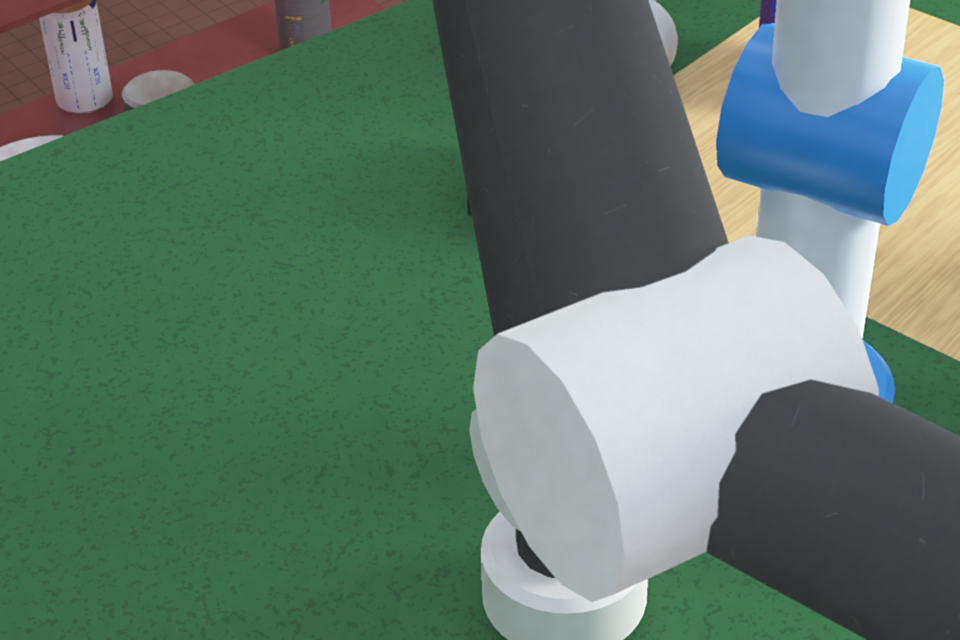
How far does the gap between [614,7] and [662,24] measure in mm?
663

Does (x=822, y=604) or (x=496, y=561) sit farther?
(x=496, y=561)

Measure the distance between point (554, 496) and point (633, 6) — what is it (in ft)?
0.379

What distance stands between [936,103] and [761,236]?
0.295 feet

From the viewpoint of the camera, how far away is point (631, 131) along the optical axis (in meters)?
0.358

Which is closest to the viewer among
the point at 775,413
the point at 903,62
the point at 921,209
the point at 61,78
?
the point at 775,413

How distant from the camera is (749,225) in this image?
0.957 m

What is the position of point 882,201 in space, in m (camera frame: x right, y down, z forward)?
(0.156, -0.046, 0.696)

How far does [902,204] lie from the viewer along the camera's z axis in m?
0.726

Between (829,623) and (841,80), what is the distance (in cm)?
22.6

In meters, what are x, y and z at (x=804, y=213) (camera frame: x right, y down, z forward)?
(0.132, -0.043, 0.727)

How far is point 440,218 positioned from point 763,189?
0.868 ft

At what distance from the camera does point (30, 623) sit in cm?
75.3

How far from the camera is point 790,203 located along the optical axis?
0.729 meters

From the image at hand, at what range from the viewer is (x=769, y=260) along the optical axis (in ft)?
1.099

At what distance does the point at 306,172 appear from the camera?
1003 millimetres

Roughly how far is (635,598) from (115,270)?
35.8 cm

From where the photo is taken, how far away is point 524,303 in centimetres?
65.3

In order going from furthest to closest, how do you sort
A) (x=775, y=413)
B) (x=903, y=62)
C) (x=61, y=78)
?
(x=61, y=78) → (x=903, y=62) → (x=775, y=413)

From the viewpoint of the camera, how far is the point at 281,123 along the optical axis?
1.042 metres

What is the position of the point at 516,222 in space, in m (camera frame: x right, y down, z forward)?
(0.013, -0.035, 0.639)

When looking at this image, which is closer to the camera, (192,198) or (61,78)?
(192,198)
